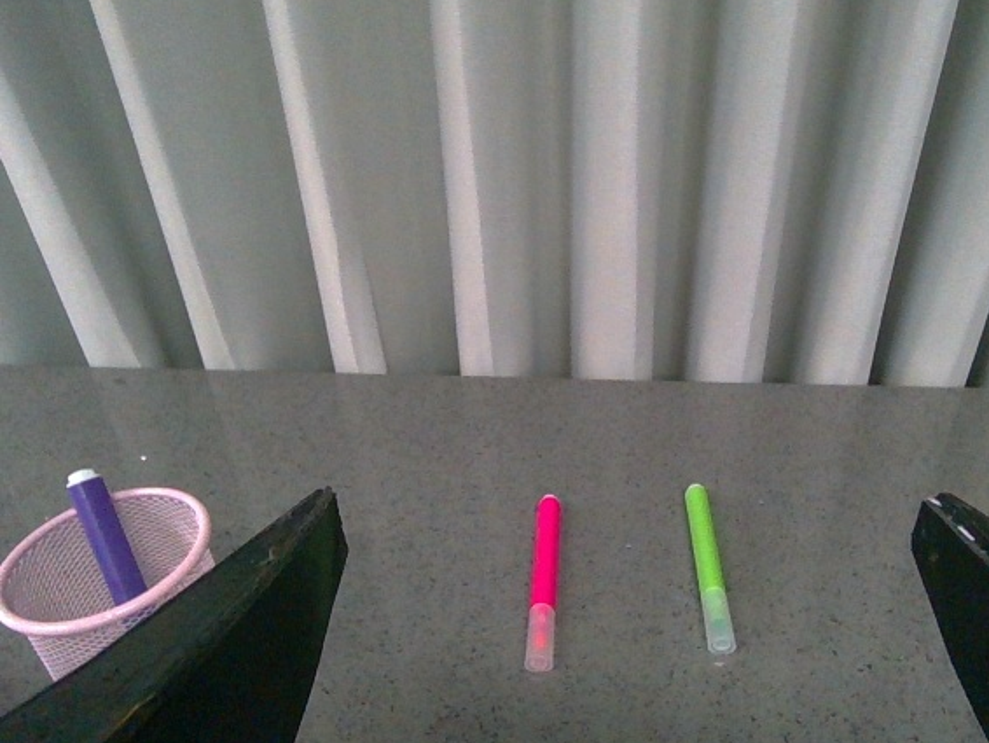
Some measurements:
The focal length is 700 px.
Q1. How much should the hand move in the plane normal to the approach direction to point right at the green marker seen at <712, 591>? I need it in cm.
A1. The sideways and vertical offset from the gripper's axis to the green marker seen at <712, 591> is 8.1 centimeters to the right and 25.6 centimeters down.

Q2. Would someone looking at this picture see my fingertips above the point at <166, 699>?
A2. Yes.

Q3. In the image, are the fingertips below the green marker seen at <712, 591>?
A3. No.

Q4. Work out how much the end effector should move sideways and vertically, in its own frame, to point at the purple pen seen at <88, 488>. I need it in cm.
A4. To line the gripper up with the purple pen seen at <88, 488> in its own frame, it should move 23.6 centimeters to the left and 15.2 centimeters down.

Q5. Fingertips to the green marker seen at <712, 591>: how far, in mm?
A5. About 341 millimeters.

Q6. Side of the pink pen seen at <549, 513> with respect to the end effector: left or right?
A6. Left, I think.

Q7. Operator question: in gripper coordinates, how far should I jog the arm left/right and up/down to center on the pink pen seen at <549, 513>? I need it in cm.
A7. The sideways and vertical offset from the gripper's axis to the pink pen seen at <549, 513> is 1.6 centimeters to the left and 25.5 centimeters down.

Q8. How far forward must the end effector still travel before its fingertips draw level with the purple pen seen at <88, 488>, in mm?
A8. Estimated 179 millimeters.

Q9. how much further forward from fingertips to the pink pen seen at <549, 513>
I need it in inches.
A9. The pink pen seen at <549, 513> is 10.9 inches ahead.

